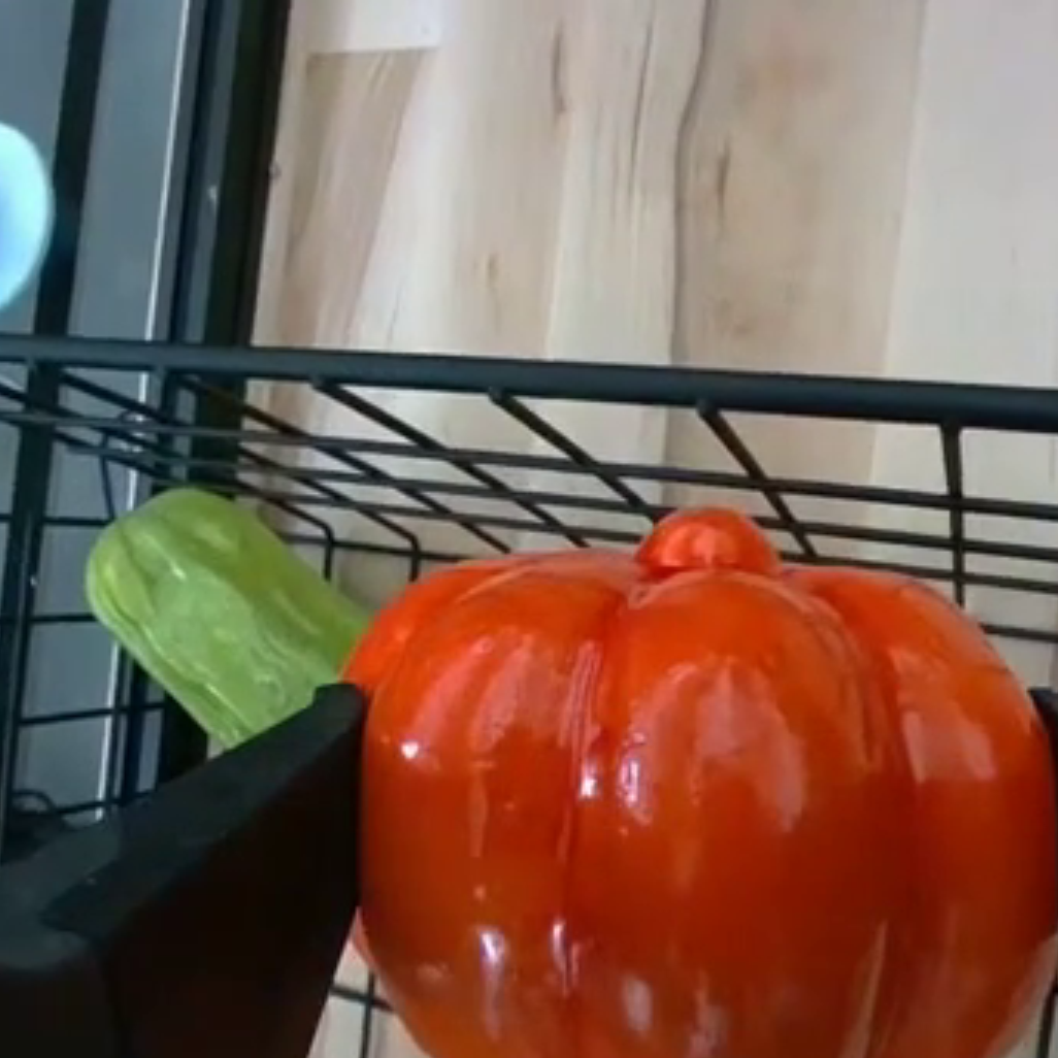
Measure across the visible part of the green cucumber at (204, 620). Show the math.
Physical size ~ 4.3 cm
Edge pixels: (149, 672), (285, 546)
Size in pixels = sqrt((285 - 149)**2 + (672 - 546)**2) = 185 px
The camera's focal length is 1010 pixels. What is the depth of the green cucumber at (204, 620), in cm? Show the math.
Distance = focal length * physical size / size in pixels = 1010 * 4.3 / 185 = 23.5 cm
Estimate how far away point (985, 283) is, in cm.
22.6
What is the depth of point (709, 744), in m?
0.081
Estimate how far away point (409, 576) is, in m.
0.277
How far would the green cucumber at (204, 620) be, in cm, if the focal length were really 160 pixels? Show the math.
Distance = focal length * physical size / size in pixels = 160 * 4.3 / 185 = 3.7 cm
